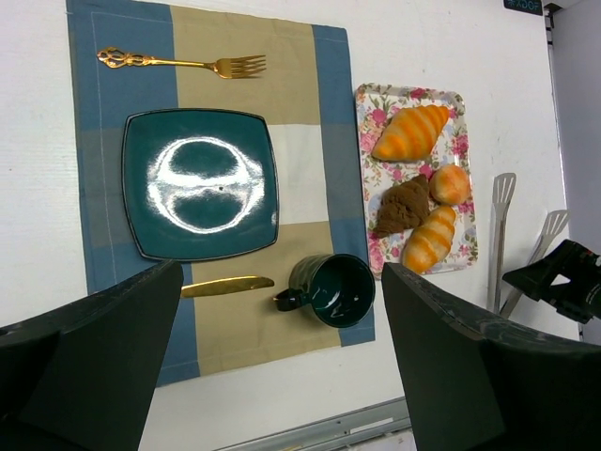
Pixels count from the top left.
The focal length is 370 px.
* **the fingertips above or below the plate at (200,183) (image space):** Below
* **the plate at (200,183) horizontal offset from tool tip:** Left: 0.11 metres
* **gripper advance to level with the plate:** 0.24 metres
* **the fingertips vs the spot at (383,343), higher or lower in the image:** Higher
